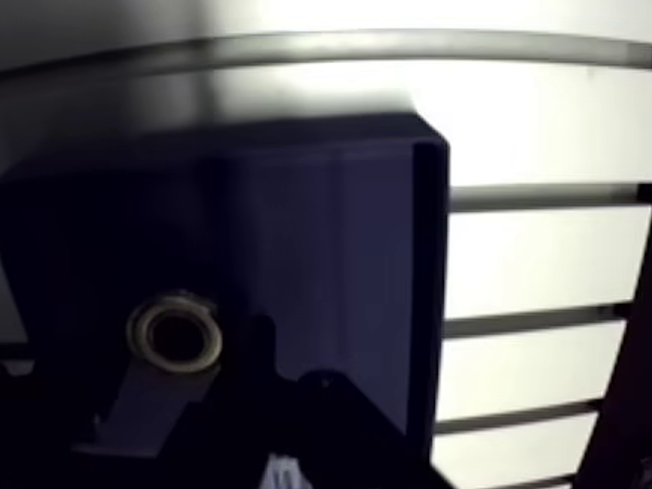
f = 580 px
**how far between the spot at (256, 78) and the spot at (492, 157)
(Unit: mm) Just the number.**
77

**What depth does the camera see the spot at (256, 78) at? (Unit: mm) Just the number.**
160

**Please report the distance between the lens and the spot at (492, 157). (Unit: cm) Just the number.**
17.6

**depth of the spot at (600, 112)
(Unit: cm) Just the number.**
17.2

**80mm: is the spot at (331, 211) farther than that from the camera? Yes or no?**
yes

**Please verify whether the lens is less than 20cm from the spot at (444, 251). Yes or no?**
yes

